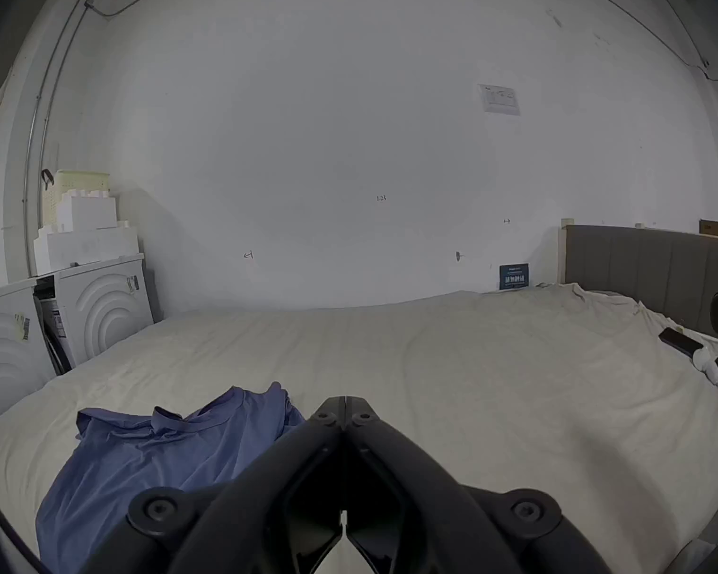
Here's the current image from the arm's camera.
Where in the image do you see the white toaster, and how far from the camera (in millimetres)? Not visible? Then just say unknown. unknown
Between the shirt at 147,459 and pixel 447,411, what's the distance? Tell me briefly. Not visible? Then just say unknown. Around 526 mm.
Give me the range from the camera to pixel 527,176. Tell me briefly. 1096 mm.
